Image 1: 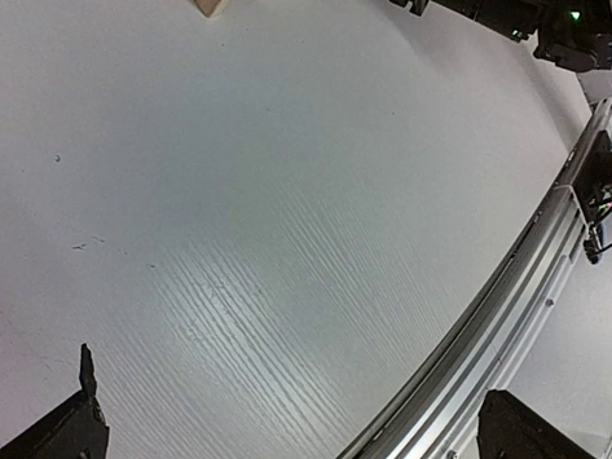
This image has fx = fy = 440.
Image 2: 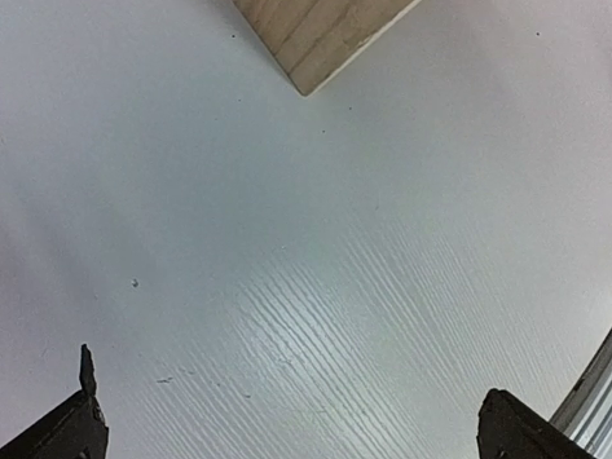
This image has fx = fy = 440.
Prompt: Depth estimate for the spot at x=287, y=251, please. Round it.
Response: 11 in.

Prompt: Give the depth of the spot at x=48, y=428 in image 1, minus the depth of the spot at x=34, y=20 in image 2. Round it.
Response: -6 in.

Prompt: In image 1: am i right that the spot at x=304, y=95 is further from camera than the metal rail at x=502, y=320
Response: Nope.

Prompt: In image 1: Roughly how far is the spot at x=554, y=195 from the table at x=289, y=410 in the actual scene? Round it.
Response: 19 in.

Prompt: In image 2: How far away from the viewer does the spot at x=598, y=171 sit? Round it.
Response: 16 in.

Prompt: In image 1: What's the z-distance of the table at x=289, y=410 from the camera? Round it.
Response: 13 in.

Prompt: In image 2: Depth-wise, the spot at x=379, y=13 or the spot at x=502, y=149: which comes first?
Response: The spot at x=379, y=13.

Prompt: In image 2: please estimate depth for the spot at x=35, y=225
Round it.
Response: 9 in.

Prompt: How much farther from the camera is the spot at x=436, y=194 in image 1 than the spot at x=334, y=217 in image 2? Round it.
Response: 6 in.

